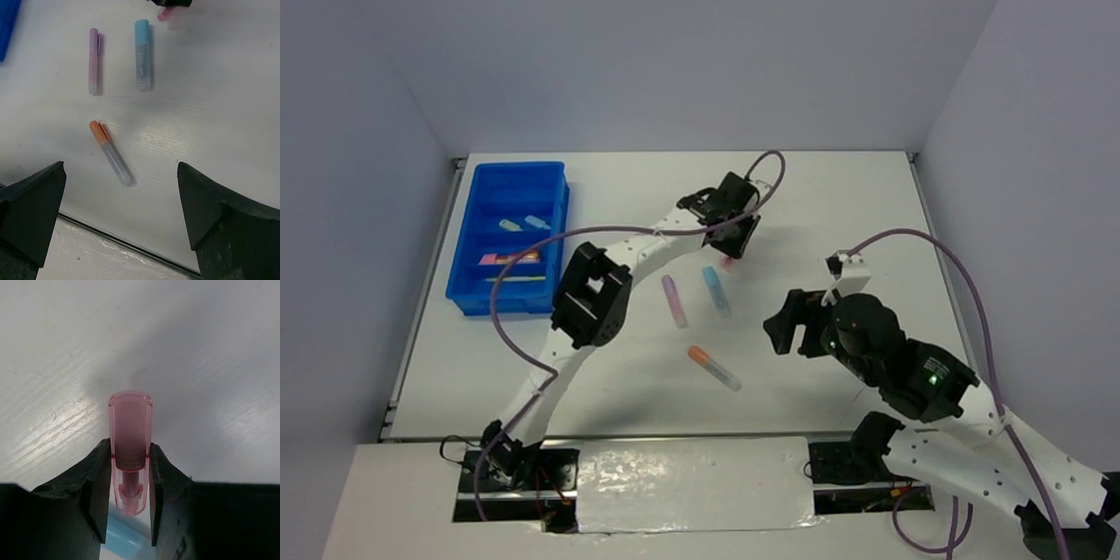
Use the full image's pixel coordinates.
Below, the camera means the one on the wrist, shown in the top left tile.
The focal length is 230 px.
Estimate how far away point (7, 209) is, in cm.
8.0
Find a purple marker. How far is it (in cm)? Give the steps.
Pixel: (93, 61)
Edge pixels: (92, 94), (94, 28)
Apparent size = √((94 - 92)² + (94 - 28)²) = 66 px
True size ≈ 11.9 cm
Depth = focal length × true size / apparent size = 230 × 11.9 / 66 = 41.5 cm
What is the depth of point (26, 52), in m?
0.48
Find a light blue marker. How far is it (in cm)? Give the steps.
Pixel: (142, 55)
Edge pixels: (142, 19), (143, 91)
Apparent size = √((143 - 142)² + (91 - 19)²) = 72 px
True size ≈ 11.8 cm
Depth = focal length × true size / apparent size = 230 × 11.8 / 72 = 37.7 cm
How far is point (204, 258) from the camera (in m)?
0.10
